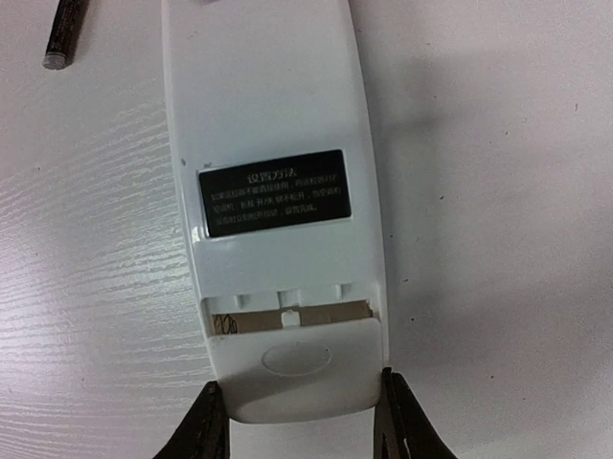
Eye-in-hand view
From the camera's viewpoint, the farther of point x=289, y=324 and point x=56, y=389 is point x=56, y=389.
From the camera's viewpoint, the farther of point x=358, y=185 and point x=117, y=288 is point x=117, y=288.
